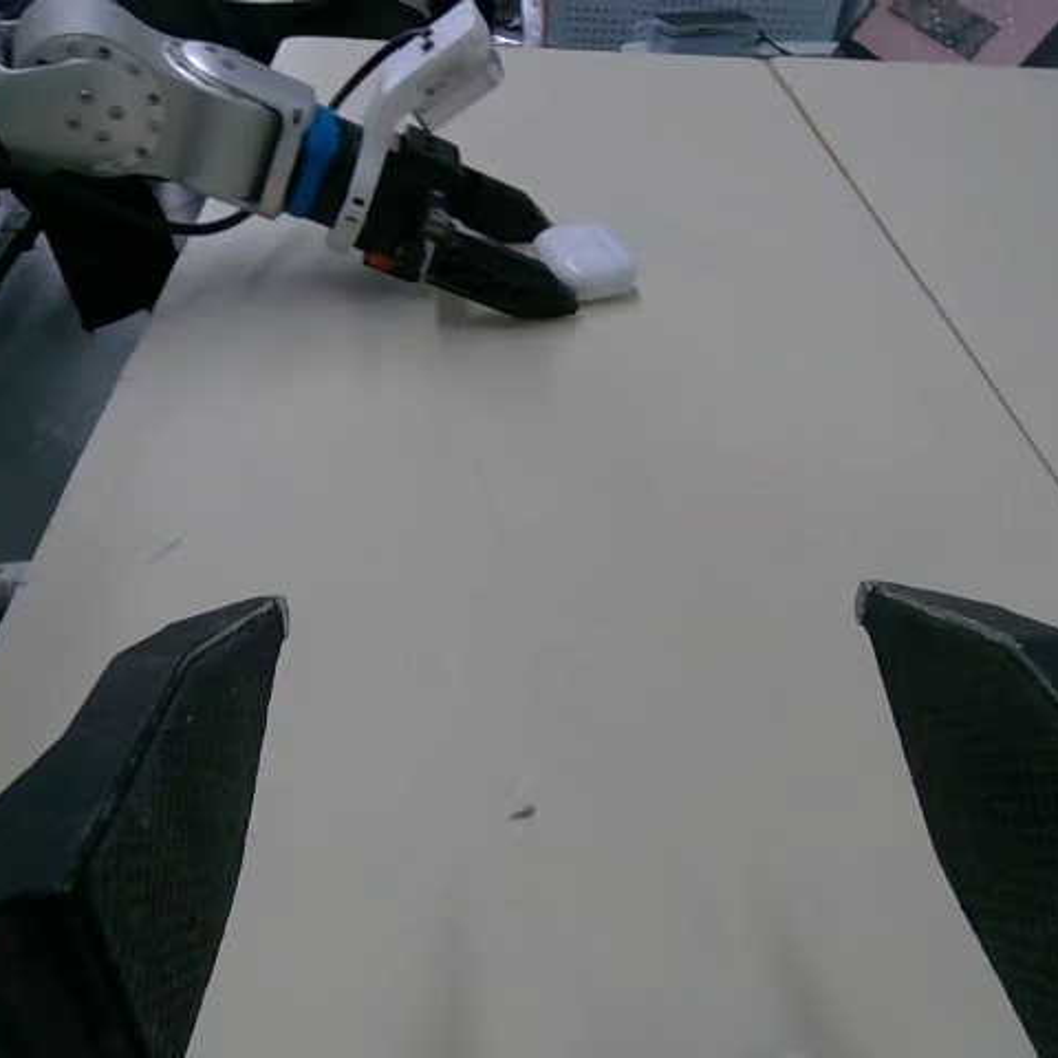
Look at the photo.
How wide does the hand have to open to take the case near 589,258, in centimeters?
5.1 cm.

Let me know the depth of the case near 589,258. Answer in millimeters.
433 mm.

